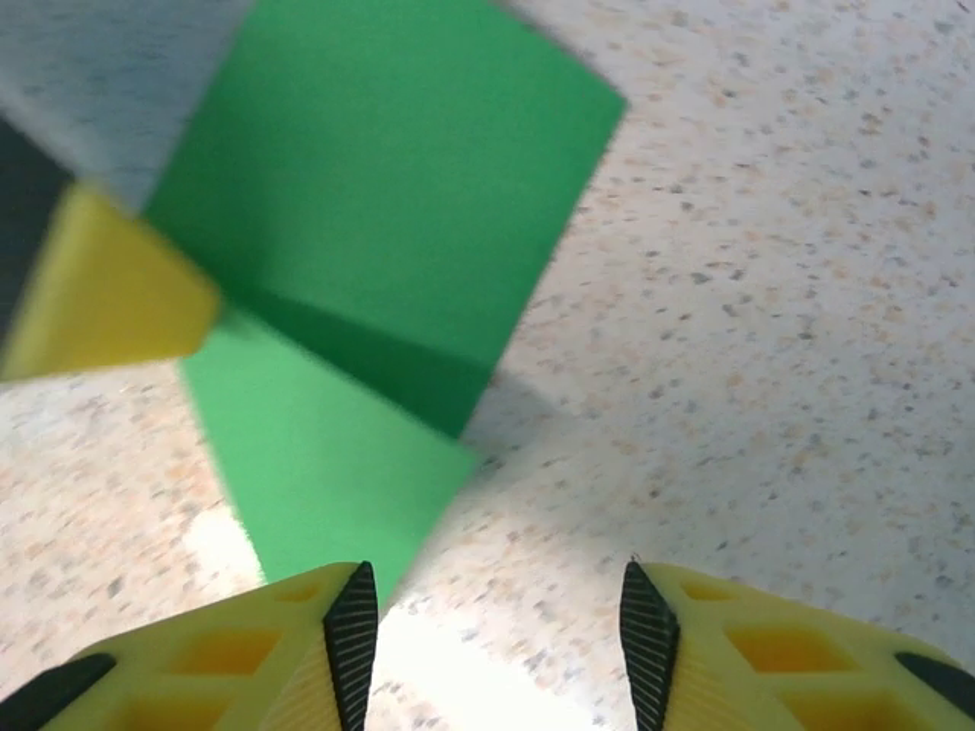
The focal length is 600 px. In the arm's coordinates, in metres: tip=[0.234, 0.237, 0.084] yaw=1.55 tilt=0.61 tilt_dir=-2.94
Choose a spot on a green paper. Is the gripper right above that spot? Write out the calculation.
Green paper: pixel (340, 478)
Spot straight below the gripper: (539, 531)
Error right in the image: about -0.048 m
Error up in the image: about 0.016 m
Image right, in the arm's axes = (cos(yaw), sin(yaw)) = (cos(1.55), sin(1.55)) = (0.021, 1.000)
Image up, in the arm's axes = (-sin(yaw), cos(yaw)) = (-1.000, 0.021)
Move = error right * image right + error up * image up = -0.048 * (0.021, 1.000) + 0.016 * (-1.000, 0.021) = (-0.017, -0.048) m
New position = tip + move = (0.234, 0.237) + (-0.017, -0.048) = (0.217, 0.189) m
Length of the move = sqrt((-0.017)^2 + (-0.048)^2) = 0.051 m
Lined up (within 0.02 m)? 0.051 >= 0.02, so no
